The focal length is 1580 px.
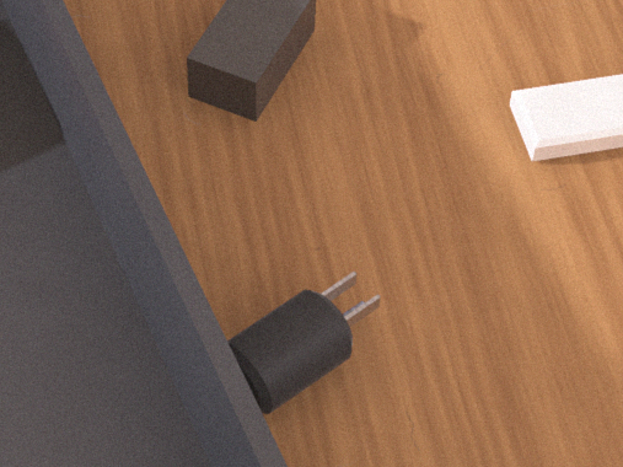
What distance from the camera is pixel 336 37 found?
2.167 ft

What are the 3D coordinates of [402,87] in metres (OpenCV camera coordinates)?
(0.037, -0.059, 0.645)

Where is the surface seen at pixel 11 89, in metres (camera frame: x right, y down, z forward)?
(-0.121, -0.058, 0.634)

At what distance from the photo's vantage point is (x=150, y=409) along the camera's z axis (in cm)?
54.7

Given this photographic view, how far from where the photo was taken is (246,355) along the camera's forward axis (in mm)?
532

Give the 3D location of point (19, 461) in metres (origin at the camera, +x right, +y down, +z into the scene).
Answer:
(-0.100, 0.078, 0.533)

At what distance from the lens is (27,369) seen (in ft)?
1.821

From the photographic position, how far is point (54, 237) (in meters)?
0.590

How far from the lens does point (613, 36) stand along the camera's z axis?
0.666m

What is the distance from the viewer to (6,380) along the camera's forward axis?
552 mm

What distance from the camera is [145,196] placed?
512 millimetres

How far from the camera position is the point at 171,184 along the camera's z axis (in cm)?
61.1
